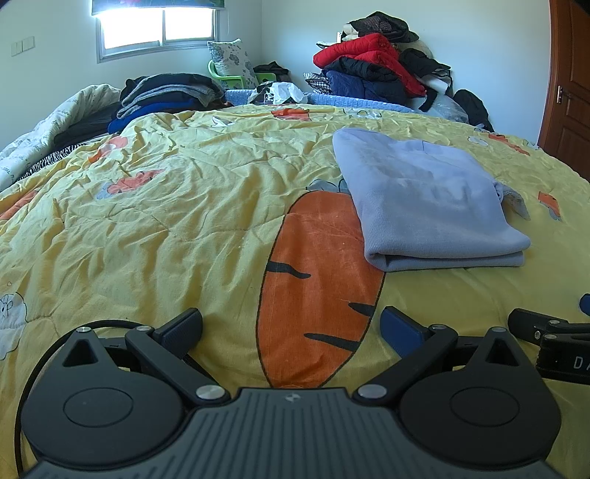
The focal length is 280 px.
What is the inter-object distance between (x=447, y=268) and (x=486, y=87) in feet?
6.907

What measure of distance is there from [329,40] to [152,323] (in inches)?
99.80

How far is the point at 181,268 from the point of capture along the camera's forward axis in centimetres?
17.5

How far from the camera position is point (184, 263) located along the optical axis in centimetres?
17.8

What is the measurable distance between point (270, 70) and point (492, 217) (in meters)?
2.546

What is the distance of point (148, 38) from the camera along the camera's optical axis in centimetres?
142.3

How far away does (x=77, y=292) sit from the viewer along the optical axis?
0.489 ft

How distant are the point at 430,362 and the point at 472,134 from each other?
0.710 metres

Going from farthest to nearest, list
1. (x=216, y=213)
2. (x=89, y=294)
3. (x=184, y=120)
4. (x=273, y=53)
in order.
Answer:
(x=273, y=53)
(x=184, y=120)
(x=216, y=213)
(x=89, y=294)

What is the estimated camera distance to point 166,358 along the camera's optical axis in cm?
7.1

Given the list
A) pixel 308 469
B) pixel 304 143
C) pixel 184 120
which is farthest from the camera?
pixel 184 120

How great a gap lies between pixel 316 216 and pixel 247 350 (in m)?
0.130

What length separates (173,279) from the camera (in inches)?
6.53

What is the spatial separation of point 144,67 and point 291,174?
2036 mm

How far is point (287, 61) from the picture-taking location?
2.212 m

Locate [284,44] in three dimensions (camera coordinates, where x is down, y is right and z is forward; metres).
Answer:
(-1.913, -0.071, 2.127)

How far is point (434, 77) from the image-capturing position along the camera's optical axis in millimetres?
1315

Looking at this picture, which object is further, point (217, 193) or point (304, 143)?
point (304, 143)

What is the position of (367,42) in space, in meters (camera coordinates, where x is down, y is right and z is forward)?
(-1.130, 0.423, 1.194)

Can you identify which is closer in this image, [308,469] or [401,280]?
[308,469]

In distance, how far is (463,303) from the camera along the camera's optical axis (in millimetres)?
150

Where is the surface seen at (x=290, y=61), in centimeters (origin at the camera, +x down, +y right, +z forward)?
(-173.6, -1.1, 219.5)

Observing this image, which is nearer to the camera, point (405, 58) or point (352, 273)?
point (352, 273)
